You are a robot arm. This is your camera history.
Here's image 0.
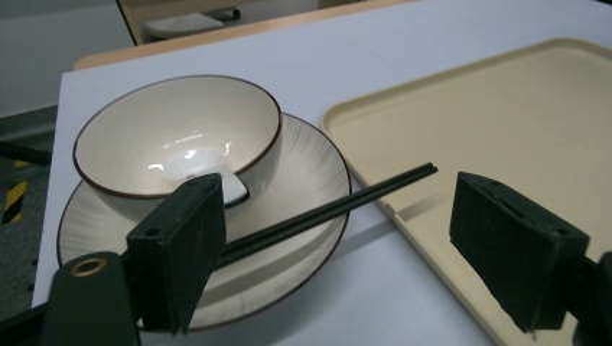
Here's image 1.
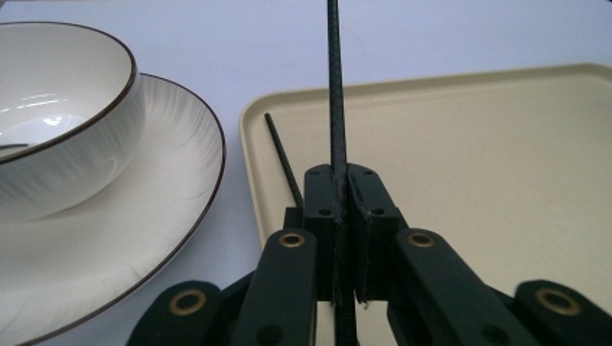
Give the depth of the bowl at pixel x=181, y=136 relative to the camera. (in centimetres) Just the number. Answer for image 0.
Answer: 22.7
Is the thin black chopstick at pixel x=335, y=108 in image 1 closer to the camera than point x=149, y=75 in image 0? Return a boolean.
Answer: true
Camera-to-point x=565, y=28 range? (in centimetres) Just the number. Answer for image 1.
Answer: 39.4
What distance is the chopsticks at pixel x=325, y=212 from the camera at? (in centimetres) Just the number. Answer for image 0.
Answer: 17.8
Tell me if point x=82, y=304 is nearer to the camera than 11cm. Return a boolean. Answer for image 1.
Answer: false
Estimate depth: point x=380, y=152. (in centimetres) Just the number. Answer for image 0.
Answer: 26.8
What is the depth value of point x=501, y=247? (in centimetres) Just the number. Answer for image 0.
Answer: 7.7
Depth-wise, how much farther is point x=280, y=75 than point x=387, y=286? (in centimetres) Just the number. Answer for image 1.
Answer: 20.4
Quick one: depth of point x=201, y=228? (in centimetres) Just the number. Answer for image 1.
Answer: 17.8
